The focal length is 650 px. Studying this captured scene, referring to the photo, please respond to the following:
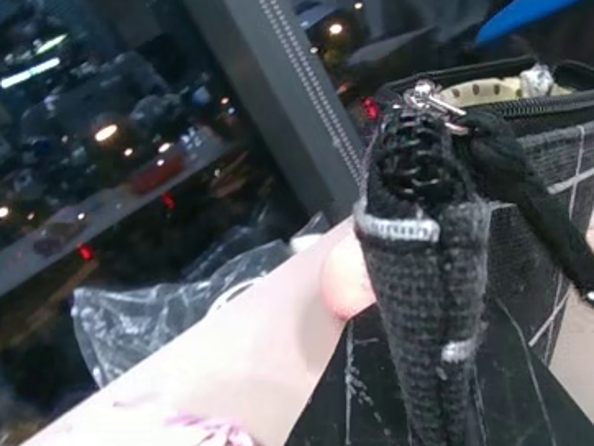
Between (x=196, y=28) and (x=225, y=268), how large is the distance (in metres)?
0.322

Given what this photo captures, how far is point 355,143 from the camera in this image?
845 mm

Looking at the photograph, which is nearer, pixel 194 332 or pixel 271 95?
pixel 194 332

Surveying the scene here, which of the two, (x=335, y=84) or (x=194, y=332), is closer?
(x=194, y=332)

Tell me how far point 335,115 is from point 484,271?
2.565 ft

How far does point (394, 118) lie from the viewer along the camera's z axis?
0.071 meters

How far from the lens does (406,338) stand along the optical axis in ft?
0.203

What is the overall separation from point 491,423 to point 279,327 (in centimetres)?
42.6

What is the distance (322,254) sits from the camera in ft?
1.853

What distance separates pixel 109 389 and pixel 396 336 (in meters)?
0.534

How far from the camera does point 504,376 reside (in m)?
0.067

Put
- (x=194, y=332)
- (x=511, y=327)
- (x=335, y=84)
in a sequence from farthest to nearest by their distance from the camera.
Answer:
(x=335, y=84)
(x=194, y=332)
(x=511, y=327)

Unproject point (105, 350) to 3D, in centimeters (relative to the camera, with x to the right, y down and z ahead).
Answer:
(-24.5, 16.5, 84.5)

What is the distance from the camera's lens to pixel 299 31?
0.807m

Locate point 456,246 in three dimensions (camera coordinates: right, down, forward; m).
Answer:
(0.015, 0.002, 0.059)

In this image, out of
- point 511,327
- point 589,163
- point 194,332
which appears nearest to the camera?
point 511,327

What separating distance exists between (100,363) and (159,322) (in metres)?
0.091

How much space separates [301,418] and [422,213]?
0.025m

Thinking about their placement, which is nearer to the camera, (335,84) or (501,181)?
(501,181)

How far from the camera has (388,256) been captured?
0.202 feet

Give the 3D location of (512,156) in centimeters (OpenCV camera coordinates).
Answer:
(2.7, -0.8, 7.8)

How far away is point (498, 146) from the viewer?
3.08 inches

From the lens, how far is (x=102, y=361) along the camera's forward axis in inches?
33.24
